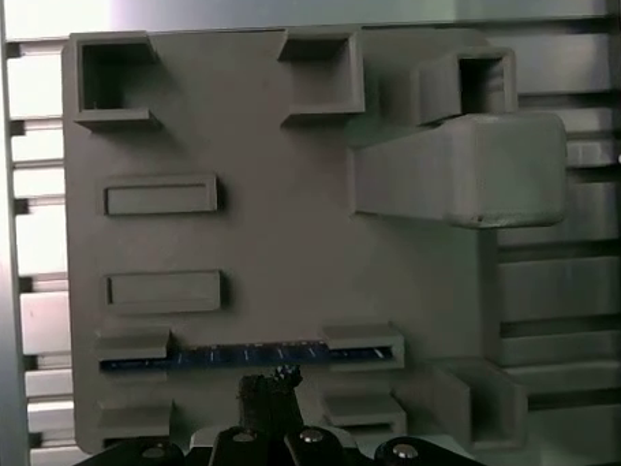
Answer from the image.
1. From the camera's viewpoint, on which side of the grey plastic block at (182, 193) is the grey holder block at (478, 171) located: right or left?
right
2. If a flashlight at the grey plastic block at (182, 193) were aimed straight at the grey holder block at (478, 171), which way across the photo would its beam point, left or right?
right
